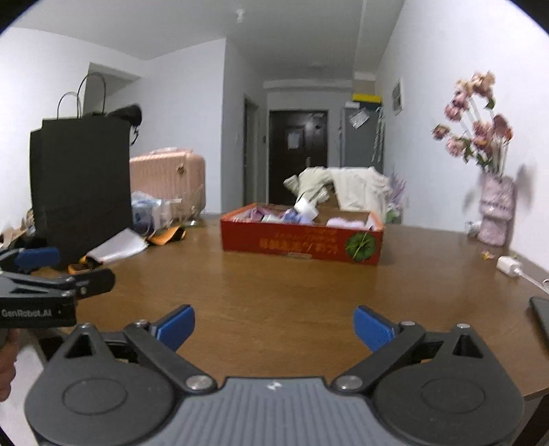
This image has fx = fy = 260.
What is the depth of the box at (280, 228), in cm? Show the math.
Physical span ≈ 32.1 cm
Opposite edges: (220, 222), (382, 238)
Span in the image = √((382 - 220)² + (238 - 222)²) = 163 px
Distance from the camera = focal length × physical span / span in the image = 260 × 32.1 / 163 = 51.2 cm
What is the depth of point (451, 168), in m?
1.086
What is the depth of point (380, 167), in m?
2.984
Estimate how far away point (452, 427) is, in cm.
3.3
